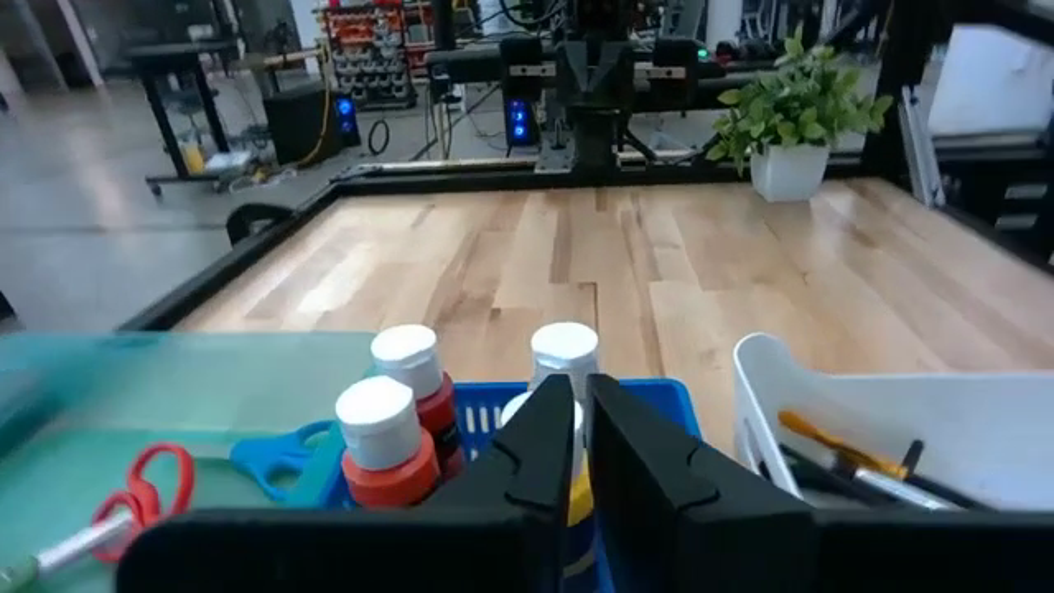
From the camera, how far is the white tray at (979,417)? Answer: 249 millimetres
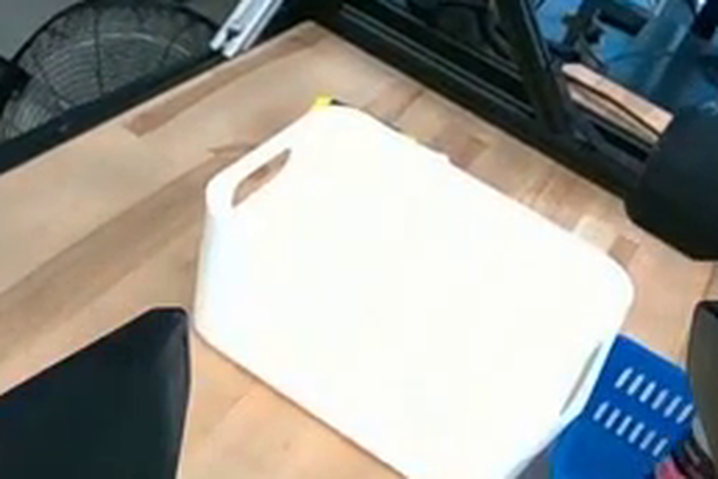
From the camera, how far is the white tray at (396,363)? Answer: 392 millimetres
